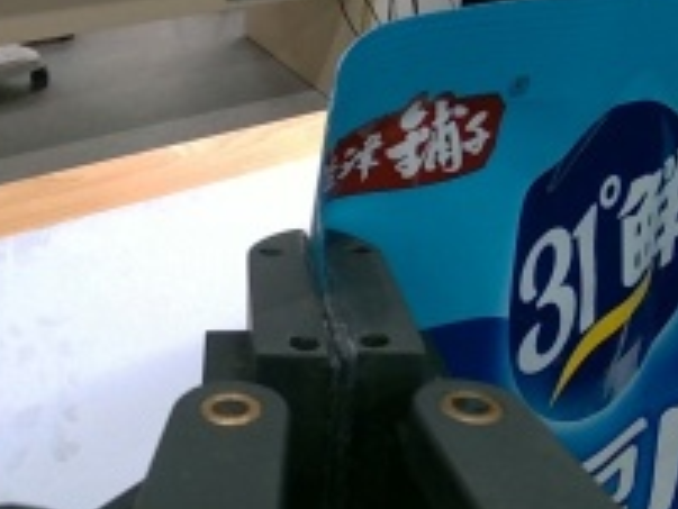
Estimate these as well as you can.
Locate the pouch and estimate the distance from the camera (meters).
(598, 251), 0.168 metres

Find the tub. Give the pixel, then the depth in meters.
No tub in view

